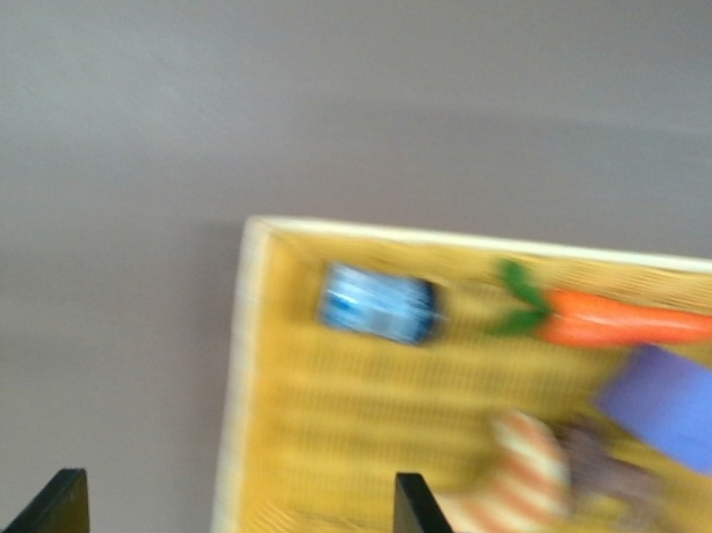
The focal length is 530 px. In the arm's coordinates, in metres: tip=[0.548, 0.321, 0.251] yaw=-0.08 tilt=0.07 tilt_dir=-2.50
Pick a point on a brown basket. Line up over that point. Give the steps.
Brown basket: pixel (334, 410)
Going straight down, the gripper lands at: (279, 327)
Error right in the image ≈ 0.041 m
Error up in the image ≈ -0.076 m
Image right, in the arm's axes = (cos(yaw), sin(yaw)) = (cos(-0.08), sin(-0.08)) = (0.997, -0.080)
Image up, in the arm's axes = (-sin(yaw), cos(yaw)) = (0.080, 0.997)
Move = error right * image right + error up * image up = 0.041 * (0.997, -0.080) + (-0.076) * (0.080, 0.997) = (0.035, -0.079) m
Goal = tip + move = (0.548, 0.321) + (0.035, -0.079) = (0.583, 0.242) m
Distance to move = sqrt(0.035^2 + (-0.079)^2) = 0.086 m
Lined up before the move (within 0.02 m)? 0.086 >= 0.02, so no
